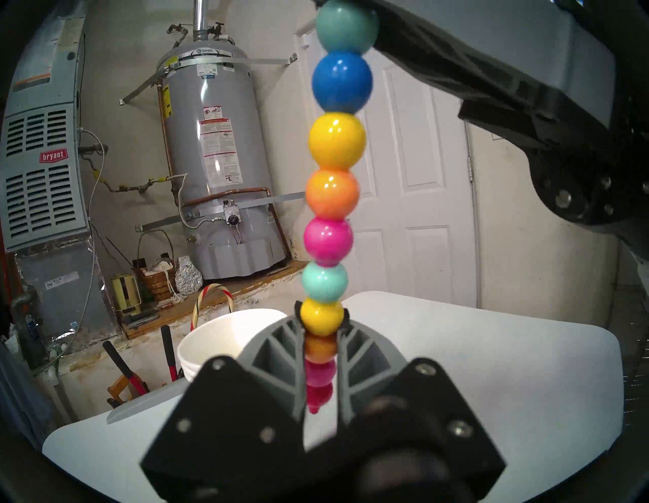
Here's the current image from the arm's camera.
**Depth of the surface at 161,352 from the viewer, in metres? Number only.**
0.959

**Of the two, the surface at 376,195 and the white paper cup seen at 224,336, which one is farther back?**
surface at 376,195

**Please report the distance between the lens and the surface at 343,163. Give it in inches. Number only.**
2.9

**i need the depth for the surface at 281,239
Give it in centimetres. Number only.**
166.9

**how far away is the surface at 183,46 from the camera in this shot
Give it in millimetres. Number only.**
1211

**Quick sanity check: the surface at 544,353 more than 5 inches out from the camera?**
Yes.

